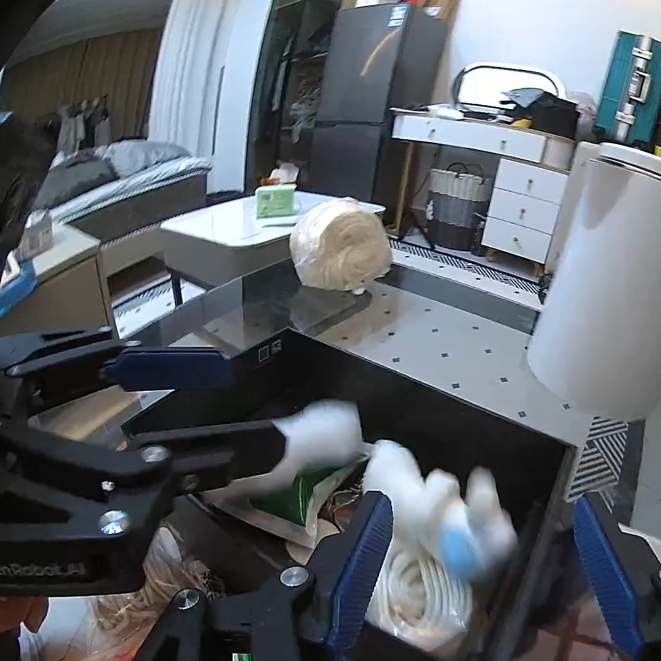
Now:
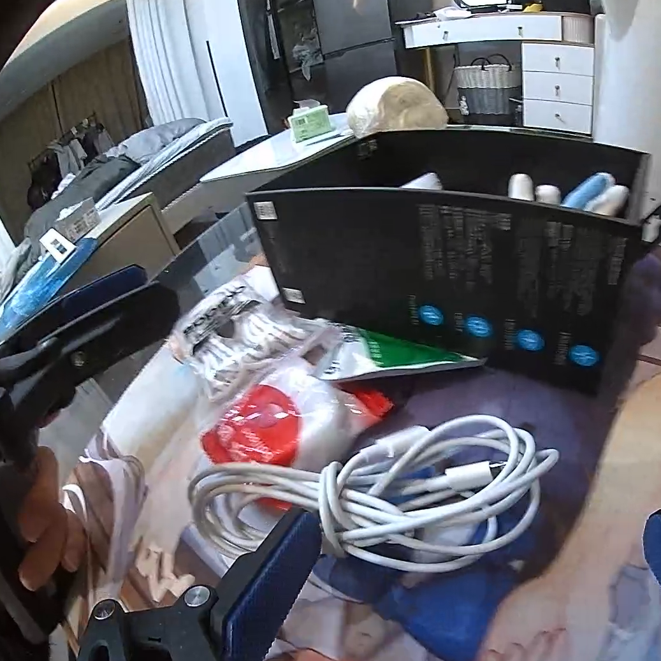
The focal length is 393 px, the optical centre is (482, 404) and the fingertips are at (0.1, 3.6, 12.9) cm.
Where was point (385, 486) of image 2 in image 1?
out of view
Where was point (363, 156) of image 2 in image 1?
[263, 362]
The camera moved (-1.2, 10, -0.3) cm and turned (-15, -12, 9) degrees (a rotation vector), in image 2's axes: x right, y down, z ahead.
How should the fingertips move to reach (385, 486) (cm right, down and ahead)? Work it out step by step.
Same point in image 1: out of view, so can't triangulate
Depth ≈ 12.2 cm
Right of the camera = (x - centre x) · depth / focal length = (385 - 482) · 12.2 / 393 = -3.0 cm
Down from the camera = (y - centre y) · depth / focal length = (486 - 404) · 12.2 / 393 = 2.5 cm
Offset = (right, down, depth) - fingertips = (-3.0, 2.5, 12.2) - (0.1, 3.6, 12.9) = (-3.1, -1.1, -0.7) cm
If I closed now, would that point be between the fingertips? maybe
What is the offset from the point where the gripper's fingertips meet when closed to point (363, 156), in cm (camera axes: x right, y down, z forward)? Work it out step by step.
Same point in image 1: (263, 362)
Lens distortion: too large to triangulate
Depth ≈ 20.6 cm
Right of the camera ≈ -7.6 cm
Down from the camera ≈ -15.9 cm
Offset = (right, down, depth) - fingertips = (-7.6, -15.9, 20.6) - (0.1, 3.6, 12.9) = (-7.7, -19.5, 7.7) cm
If I closed now, would that point be between the fingertips? no
